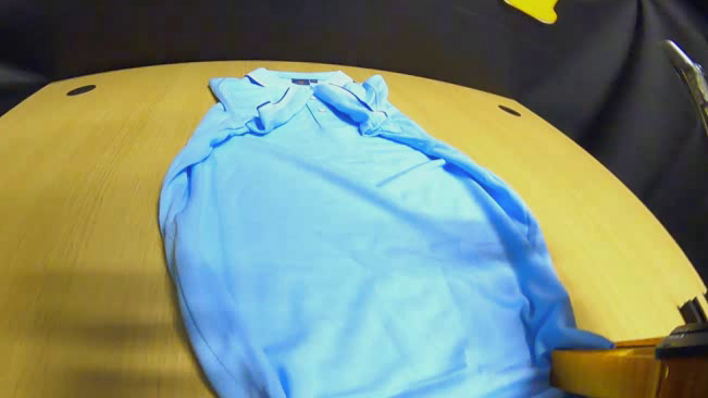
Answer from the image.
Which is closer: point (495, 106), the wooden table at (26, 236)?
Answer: The wooden table at (26, 236)
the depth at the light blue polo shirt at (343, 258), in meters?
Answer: ~0.204 m
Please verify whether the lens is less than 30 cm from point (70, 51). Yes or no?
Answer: No
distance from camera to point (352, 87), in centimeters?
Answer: ~48.2 cm
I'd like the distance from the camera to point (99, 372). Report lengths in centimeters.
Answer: ~10.8 cm
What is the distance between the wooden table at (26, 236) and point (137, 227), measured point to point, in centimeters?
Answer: ~9.1 cm
